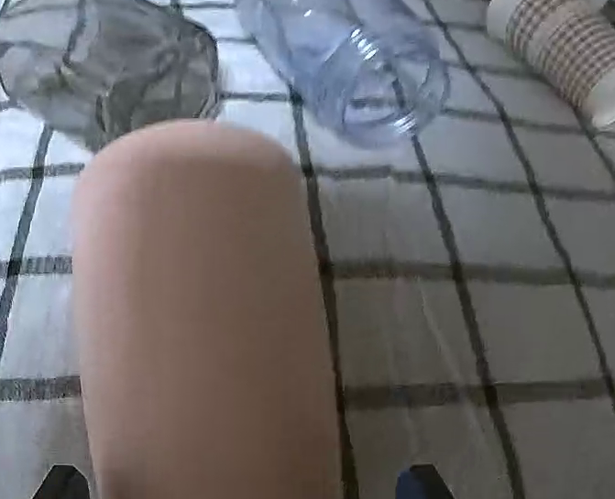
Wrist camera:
I want to know how far the spot at pixel (361,319) is from the camera.
Answer:
20 centimetres
Camera-wise, the spot at pixel (212,207) or the spot at pixel (469,473), which is closer?
Answer:
the spot at pixel (212,207)
Is the camera closer to the spot at pixel (399,201) than to the spot at pixel (588,354)? Yes or no?
Answer:
no
Taking 10 centimetres as the threshold, is the spot at pixel (377,398) beyond it from the camera? Yes or no?
Answer:
yes
Find the depth of the spot at pixel (603,223).
Answer:
26 centimetres
